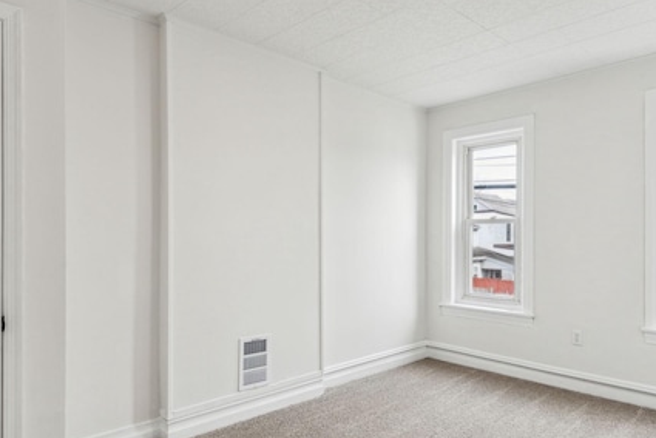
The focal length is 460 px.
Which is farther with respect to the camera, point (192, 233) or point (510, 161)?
point (510, 161)

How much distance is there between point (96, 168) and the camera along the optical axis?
2.68 m

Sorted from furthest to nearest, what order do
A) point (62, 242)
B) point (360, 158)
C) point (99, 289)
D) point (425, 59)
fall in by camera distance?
1. point (360, 158)
2. point (425, 59)
3. point (99, 289)
4. point (62, 242)

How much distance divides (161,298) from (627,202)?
3422mm

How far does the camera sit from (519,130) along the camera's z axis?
13.7ft

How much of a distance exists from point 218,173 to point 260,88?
2.38 ft

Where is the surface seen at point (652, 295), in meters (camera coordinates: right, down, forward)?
(2.38, 0.56, 3.34)

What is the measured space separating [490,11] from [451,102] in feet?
6.11

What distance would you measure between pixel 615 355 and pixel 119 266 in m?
3.59

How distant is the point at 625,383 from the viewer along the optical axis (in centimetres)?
341

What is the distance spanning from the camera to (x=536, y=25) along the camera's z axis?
9.75 feet

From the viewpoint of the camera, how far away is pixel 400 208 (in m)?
4.58

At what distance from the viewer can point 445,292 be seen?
4.65 meters

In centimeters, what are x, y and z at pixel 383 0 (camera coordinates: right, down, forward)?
(32, -124, 270)

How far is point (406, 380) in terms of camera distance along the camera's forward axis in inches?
158

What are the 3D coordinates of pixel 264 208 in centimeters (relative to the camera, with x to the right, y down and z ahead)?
(-46, -7, 338)

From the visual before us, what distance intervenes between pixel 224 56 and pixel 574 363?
3.56 meters

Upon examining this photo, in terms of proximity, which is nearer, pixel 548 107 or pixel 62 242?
pixel 62 242

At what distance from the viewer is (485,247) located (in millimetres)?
4533

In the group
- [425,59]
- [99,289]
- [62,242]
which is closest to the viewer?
[62,242]

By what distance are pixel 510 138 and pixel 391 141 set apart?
1096 mm

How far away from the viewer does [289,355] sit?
11.5 ft
